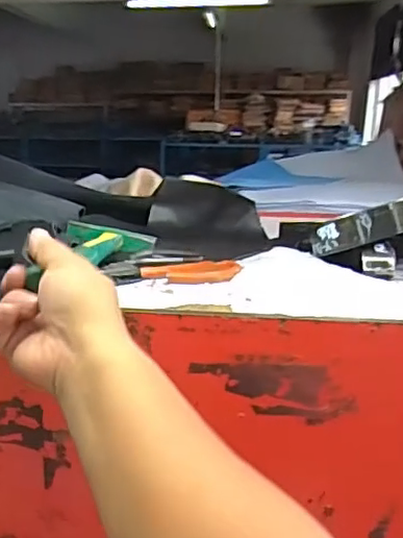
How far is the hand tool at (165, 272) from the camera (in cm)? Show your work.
Edge pixels: (103, 271), (240, 271)
Actual size across the view ≈ 13.2 cm
Size in the image = 240 − 103 = 137 px
Focal length ≈ 620 px
Depth = focal length × actual size / size in the image = 620 × 13.2 / 137 = 59.7 cm
